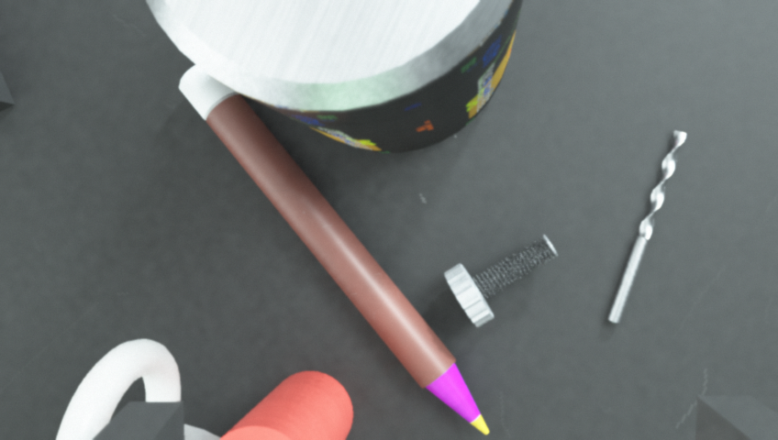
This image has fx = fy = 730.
To be in line with the drill bit, the fingertips should slide 7 cm to the right.
To be in line with the bolt, the fingertips should slide 2 cm to the right.
To be in line with the marker, the fingertips should slide 3 cm to the left.
To be in line with pixel (248,140), the fingertips should slide 5 cm to the left.
To be in line with pixel (228,396), the fingertips should slide 6 cm to the left.
To be in line with pixel (560,348), the fingertips should slide 4 cm to the right.
